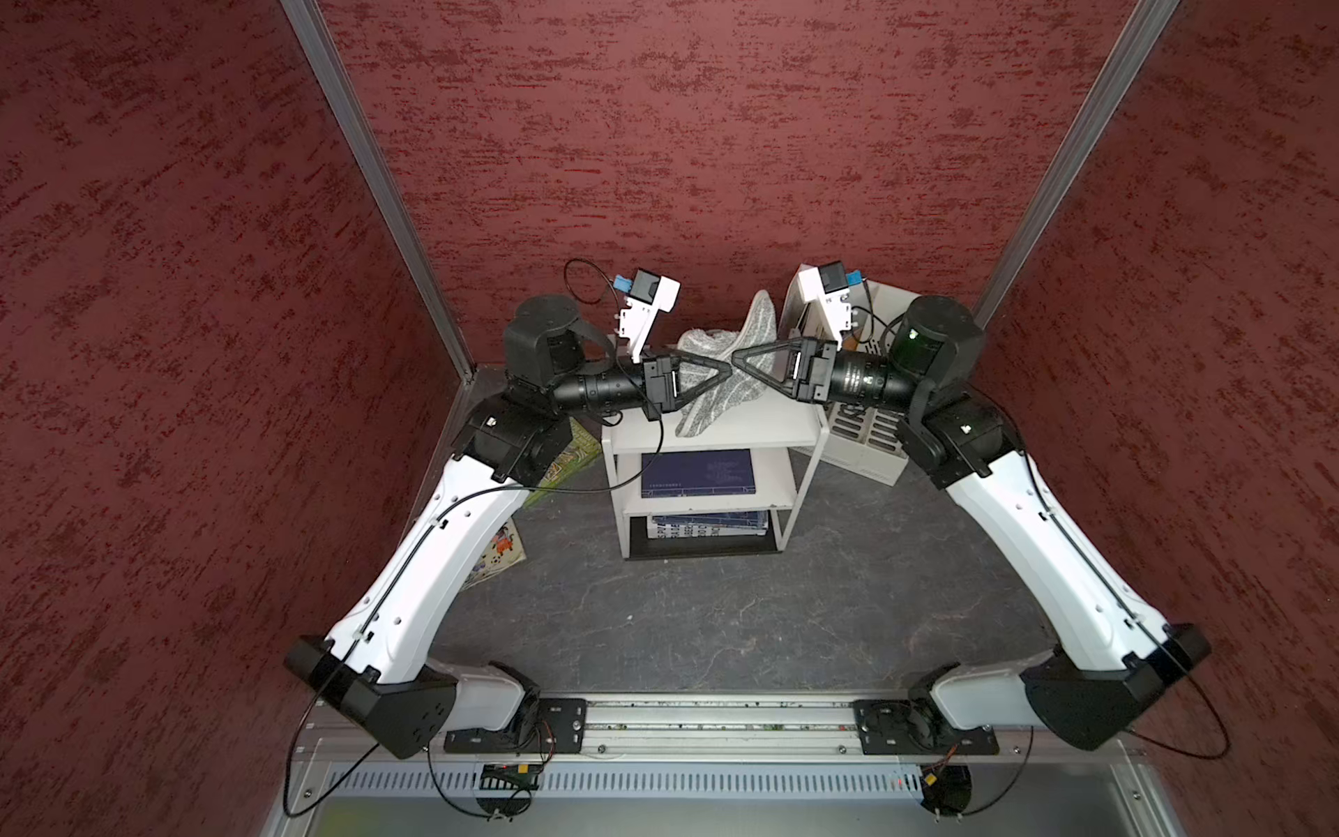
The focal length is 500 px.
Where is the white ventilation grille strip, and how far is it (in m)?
(565, 781), 0.715 m
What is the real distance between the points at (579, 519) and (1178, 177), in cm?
106.6
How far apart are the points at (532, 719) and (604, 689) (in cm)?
13.9
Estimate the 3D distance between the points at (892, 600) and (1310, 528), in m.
0.50
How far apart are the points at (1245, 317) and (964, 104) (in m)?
0.49
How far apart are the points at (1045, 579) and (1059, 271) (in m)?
0.73
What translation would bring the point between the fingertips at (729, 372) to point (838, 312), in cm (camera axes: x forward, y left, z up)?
-2.0, -11.4, 6.1
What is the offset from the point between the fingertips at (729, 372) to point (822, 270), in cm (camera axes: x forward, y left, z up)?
-3.3, -9.3, 10.1
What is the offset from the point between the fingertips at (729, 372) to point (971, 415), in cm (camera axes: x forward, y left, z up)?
-7.8, -22.2, -4.7
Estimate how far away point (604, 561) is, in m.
0.93
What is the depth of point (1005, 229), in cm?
98.6
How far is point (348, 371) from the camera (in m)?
0.84
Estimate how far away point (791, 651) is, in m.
0.83
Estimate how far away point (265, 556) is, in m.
0.67
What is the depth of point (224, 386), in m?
0.62
